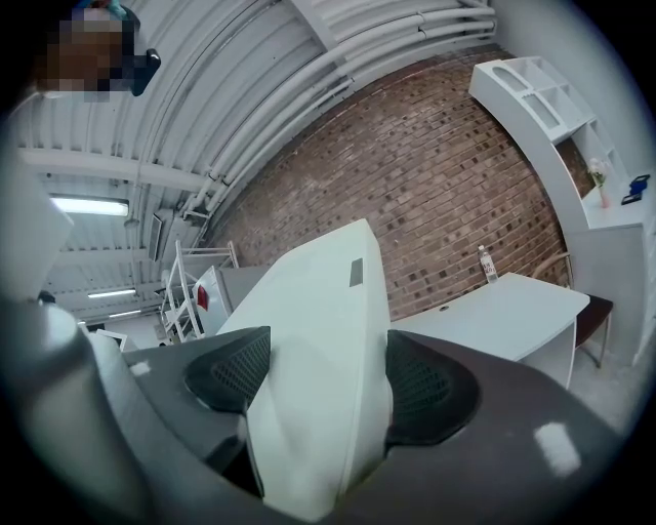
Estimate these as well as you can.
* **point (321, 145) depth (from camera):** 116.8 centimetres.
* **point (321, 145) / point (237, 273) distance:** 124.1 centimetres.
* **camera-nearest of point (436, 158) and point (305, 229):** Point (436, 158).
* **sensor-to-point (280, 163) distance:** 138.9 centimetres.
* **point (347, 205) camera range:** 108.5 centimetres.
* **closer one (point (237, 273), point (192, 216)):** Point (237, 273).
